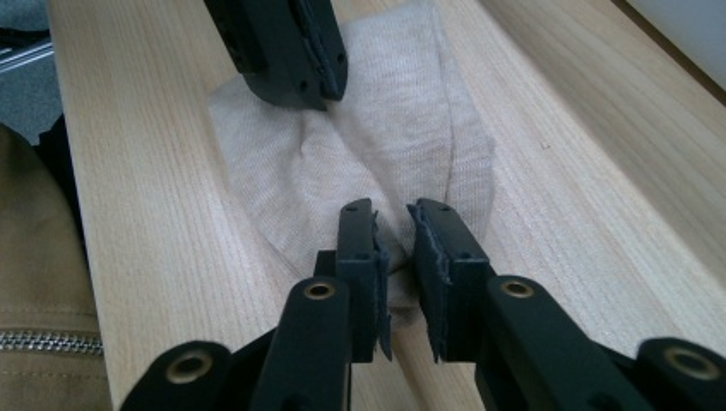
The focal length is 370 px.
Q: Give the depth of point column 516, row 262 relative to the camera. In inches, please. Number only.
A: 4.5
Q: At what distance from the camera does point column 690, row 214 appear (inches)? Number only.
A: 4.5
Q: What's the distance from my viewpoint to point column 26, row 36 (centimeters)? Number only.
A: 109.3
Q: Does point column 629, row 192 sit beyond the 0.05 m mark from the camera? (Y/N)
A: Y
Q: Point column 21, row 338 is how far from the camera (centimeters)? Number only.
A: 14.1
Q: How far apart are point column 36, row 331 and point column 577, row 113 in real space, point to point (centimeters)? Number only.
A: 21.9
